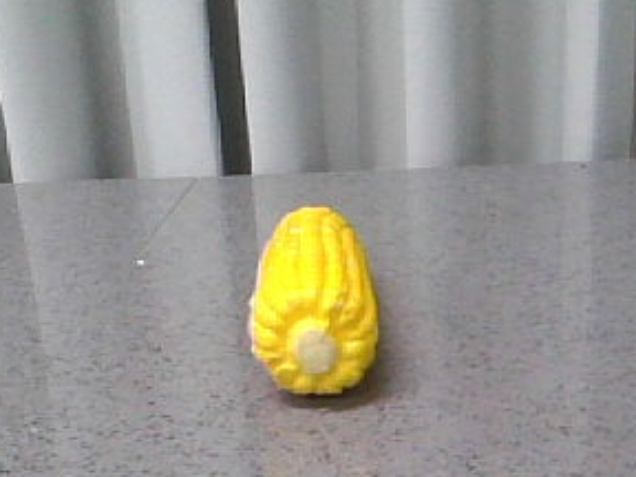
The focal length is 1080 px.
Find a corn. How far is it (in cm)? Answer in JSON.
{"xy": [312, 325], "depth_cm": 39.2}
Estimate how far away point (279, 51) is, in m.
0.760
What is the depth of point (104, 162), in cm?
82.2
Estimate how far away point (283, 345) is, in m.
0.398
